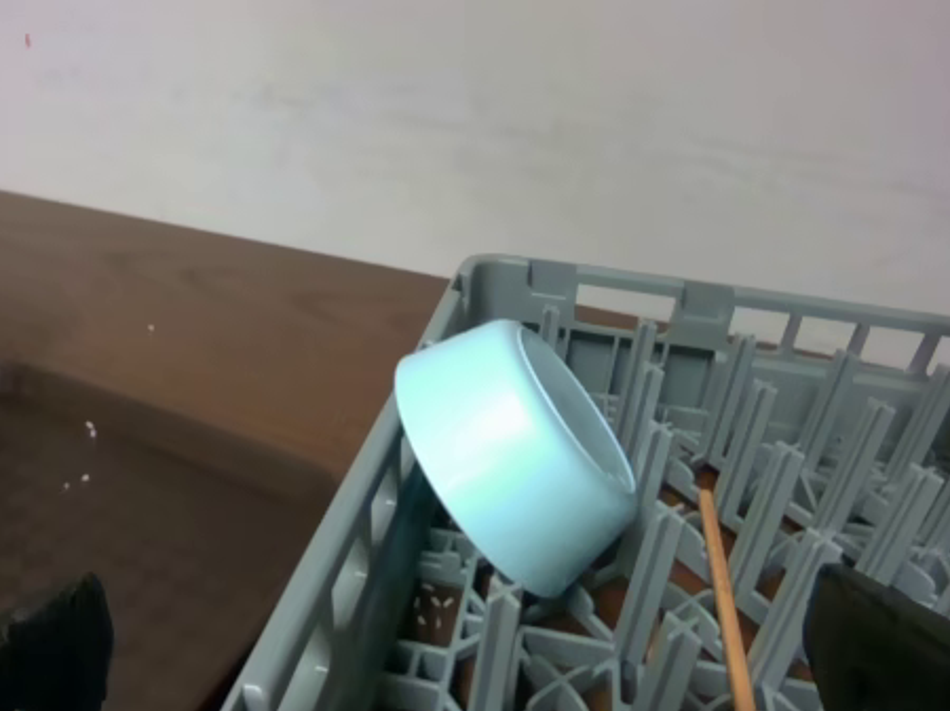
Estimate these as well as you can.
- What distance lies between the light-blue cup and the tips of the gripper? Roughly is fine.
- approx. 15 cm
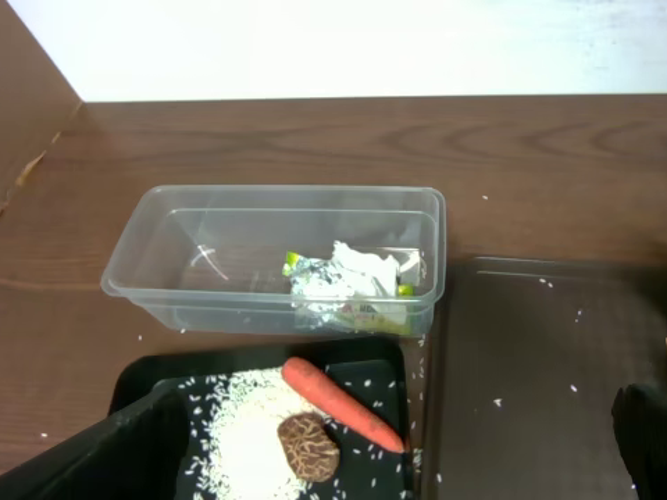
- What distance lies between the carrot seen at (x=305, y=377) and the tips of the gripper? Roughly is fine.
- approx. 35 cm
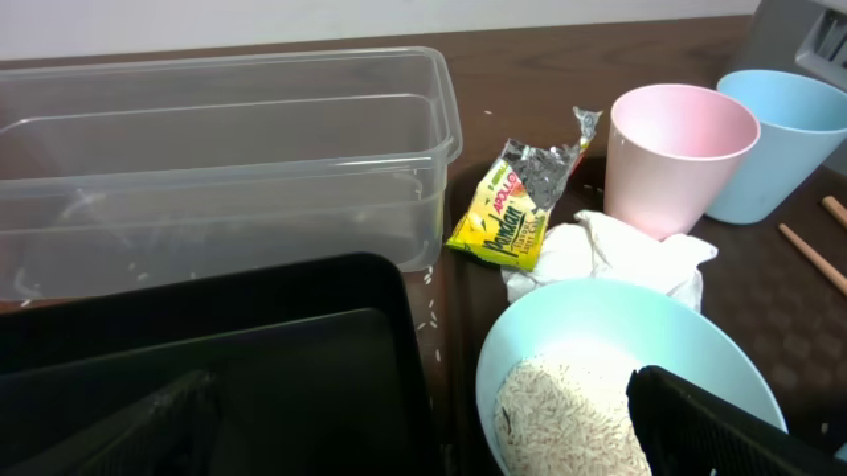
- What distance lies between the small light-blue cup seen at (x=798, y=106) and the tips of the gripper? Roughly is fine.
- approx. 33 cm
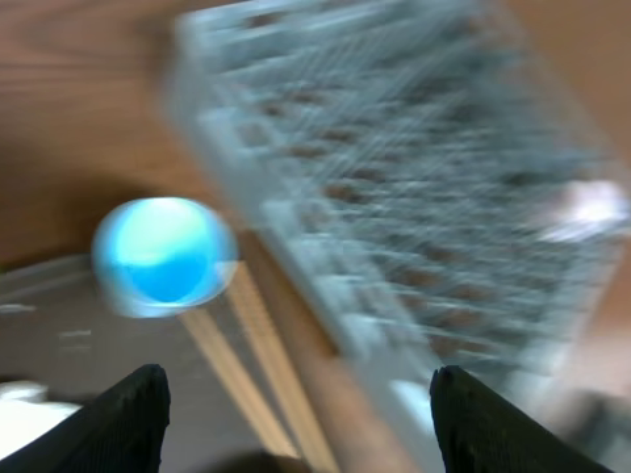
- What distance lies between the small light-blue cup and the tips of the gripper? Roughly is fine.
- approx. 24 cm
